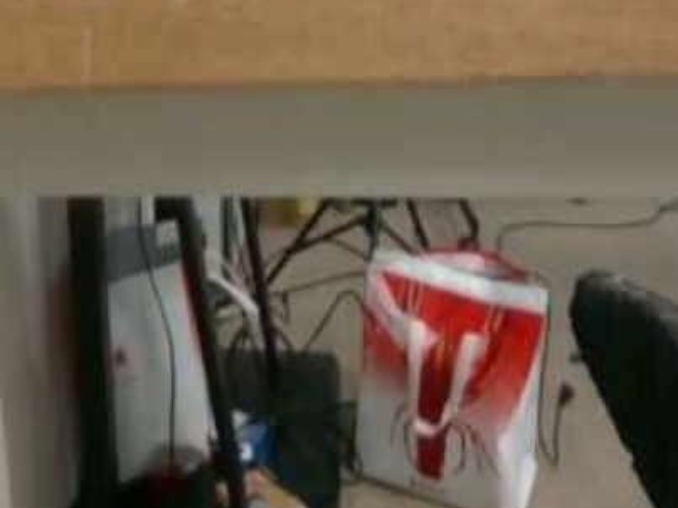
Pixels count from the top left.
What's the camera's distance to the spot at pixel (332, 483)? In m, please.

I'd say 1.285 metres.

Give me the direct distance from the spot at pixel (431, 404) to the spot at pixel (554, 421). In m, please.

I'd say 0.422 metres.

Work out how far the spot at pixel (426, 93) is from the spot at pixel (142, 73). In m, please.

Just about 0.071 metres.

